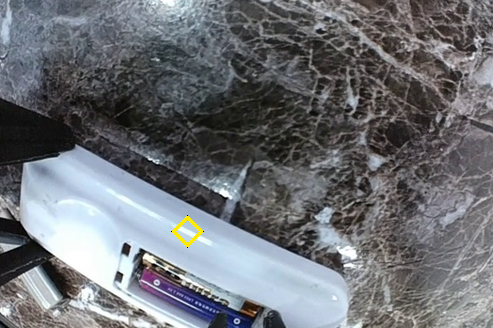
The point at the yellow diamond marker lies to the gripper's left.
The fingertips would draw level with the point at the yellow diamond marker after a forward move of 1.5 centimetres.
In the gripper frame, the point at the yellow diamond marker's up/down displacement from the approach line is 2.6 centimetres up.
